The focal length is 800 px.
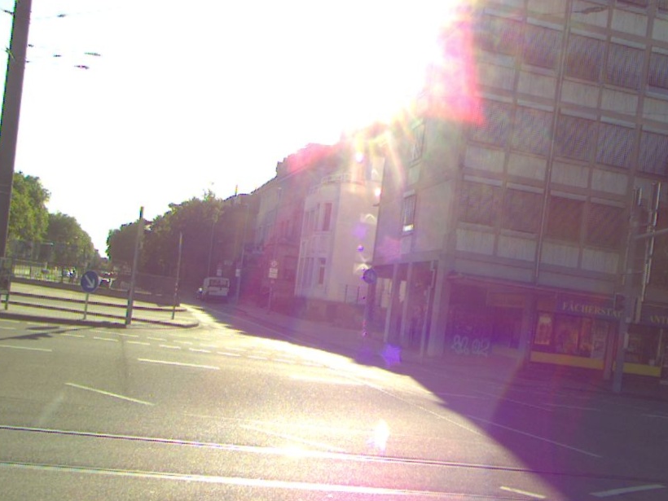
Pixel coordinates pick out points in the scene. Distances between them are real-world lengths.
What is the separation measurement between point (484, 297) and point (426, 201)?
4.98 metres

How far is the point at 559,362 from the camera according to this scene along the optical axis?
31227mm

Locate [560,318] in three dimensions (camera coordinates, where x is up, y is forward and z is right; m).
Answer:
(-2.96, 36.13, 10.29)

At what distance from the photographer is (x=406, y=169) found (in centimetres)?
3818

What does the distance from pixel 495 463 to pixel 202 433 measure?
11.1 ft

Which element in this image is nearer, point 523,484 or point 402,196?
point 523,484

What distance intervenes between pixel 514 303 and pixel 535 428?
788 inches

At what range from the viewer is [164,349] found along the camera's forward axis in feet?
60.0

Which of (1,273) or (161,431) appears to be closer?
(161,431)

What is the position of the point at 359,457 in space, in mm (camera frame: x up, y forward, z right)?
(-2134, 8458, 281)

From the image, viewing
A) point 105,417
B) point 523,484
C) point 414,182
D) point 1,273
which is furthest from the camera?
point 414,182

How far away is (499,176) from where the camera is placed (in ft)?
102

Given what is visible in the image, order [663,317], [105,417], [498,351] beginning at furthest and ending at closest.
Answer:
1. [498,351]
2. [663,317]
3. [105,417]

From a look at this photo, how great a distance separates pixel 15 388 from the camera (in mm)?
10042

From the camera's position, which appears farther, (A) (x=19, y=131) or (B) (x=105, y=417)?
(A) (x=19, y=131)

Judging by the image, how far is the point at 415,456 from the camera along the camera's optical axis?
29.1 ft

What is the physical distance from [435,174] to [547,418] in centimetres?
1960

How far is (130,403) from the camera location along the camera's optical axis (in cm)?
1004

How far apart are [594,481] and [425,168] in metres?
26.7

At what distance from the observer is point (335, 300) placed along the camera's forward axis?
178 ft

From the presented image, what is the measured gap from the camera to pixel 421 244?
34.1 meters

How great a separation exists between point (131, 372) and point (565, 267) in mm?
22253

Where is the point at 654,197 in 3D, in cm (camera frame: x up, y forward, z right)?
(168, 2659, 1068)
